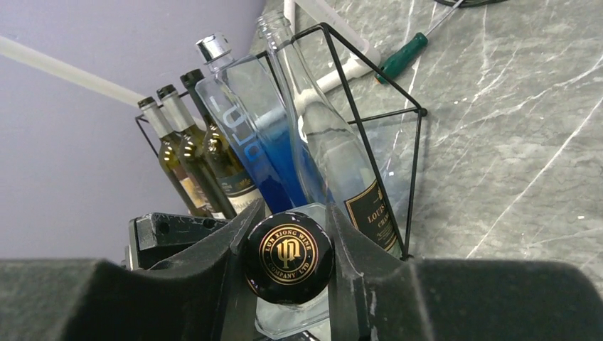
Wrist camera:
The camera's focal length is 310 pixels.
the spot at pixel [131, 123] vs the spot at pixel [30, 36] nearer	the spot at pixel [30, 36]
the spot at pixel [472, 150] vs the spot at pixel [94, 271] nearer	the spot at pixel [94, 271]
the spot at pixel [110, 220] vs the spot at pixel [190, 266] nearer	the spot at pixel [190, 266]
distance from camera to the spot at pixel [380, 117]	461 mm
